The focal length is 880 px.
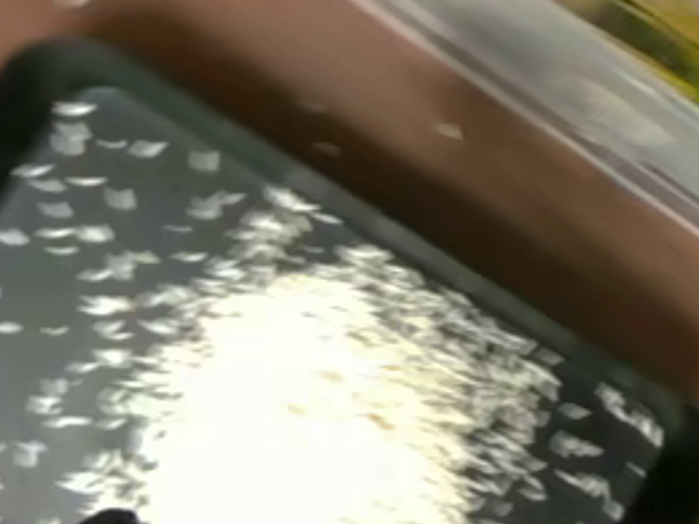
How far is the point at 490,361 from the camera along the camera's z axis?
12.59 inches

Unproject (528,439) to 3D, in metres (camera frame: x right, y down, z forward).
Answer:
(0.067, 0.066, 0.321)

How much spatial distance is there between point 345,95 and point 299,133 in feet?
0.070

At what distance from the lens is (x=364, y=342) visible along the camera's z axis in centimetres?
31.9

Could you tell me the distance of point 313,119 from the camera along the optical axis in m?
0.320

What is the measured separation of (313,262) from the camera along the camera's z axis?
1.044 ft

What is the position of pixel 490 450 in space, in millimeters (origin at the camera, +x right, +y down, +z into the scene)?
(53, 70, 321)

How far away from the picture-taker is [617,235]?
0.322 meters

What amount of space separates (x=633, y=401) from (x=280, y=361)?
132 mm

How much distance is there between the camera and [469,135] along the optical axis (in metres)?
0.321

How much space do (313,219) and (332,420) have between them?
0.239 ft

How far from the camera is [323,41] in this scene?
0.319 m

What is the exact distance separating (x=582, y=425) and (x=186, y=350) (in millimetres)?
146

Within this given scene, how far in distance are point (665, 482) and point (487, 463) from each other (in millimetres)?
67

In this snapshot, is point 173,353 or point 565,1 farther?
point 173,353

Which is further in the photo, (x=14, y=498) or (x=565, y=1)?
(x=14, y=498)

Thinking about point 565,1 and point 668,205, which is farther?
point 668,205

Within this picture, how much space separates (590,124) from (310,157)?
0.103 meters

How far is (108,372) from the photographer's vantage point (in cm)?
31.9

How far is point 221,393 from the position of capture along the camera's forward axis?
1.048ft

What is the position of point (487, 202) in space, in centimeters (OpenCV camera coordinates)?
(5.2, -2.2, 32.2)
